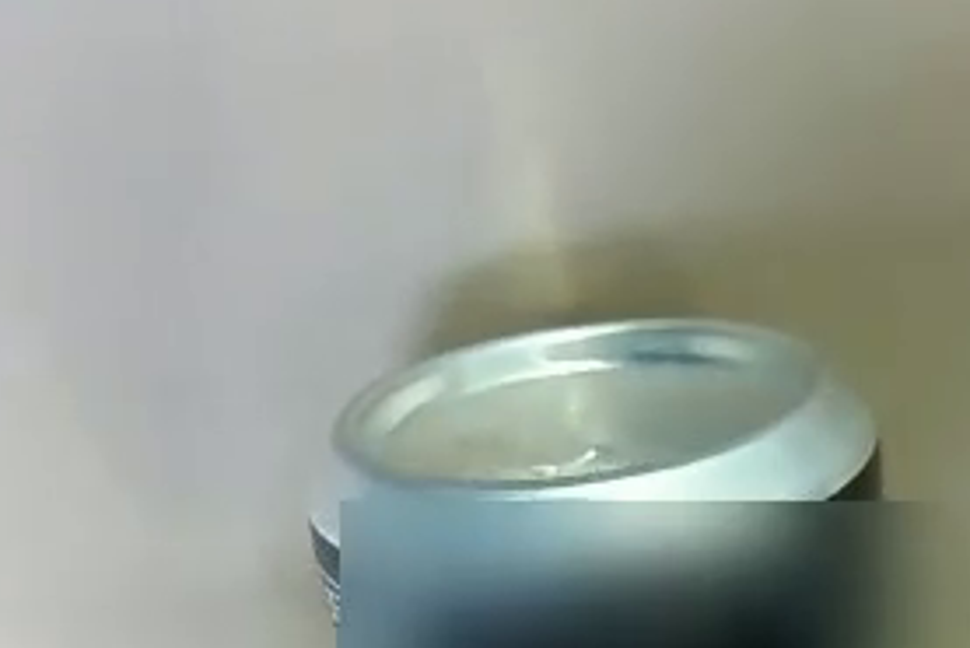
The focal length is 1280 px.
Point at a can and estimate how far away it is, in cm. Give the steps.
Pixel: (600, 418)
Endpoints: (342, 478), (841, 386)
Size in the image = sqrt((841 - 342)**2 + (478 - 386)**2) = 507 px
Physical size ~ 4.4 cm
Distance = focal length * physical size / size in the image = 1280 * 4.4 / 507 = 11.1 cm
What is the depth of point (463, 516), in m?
0.099
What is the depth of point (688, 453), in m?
0.103
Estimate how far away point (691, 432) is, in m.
0.108
